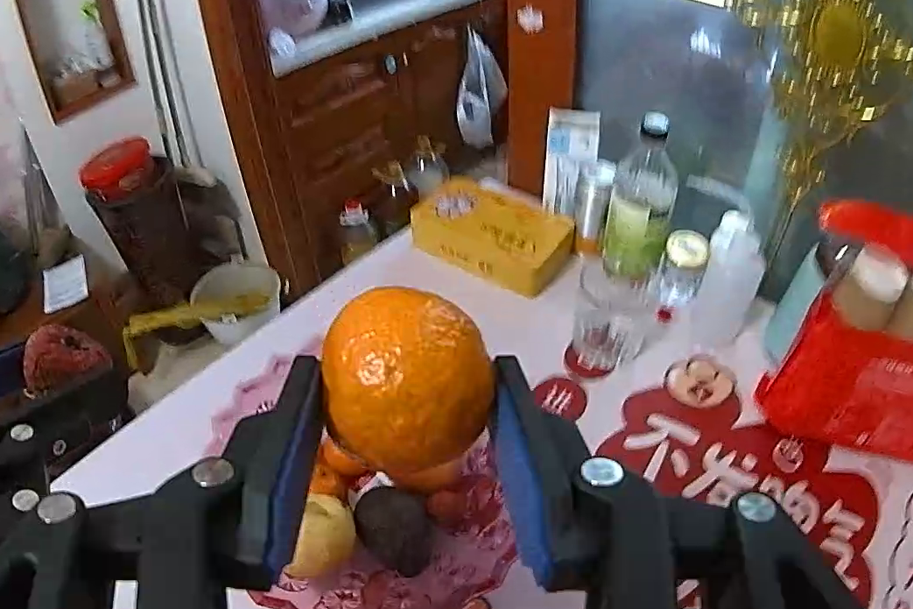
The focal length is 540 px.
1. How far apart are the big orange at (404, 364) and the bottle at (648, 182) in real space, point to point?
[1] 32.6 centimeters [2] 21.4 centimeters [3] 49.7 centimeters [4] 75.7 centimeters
[3]
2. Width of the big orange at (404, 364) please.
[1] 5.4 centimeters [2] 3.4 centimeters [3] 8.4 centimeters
[2]
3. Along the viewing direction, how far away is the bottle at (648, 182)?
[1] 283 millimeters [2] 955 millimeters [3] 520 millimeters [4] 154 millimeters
[3]
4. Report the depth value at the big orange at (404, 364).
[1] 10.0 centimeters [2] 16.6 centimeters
[1]
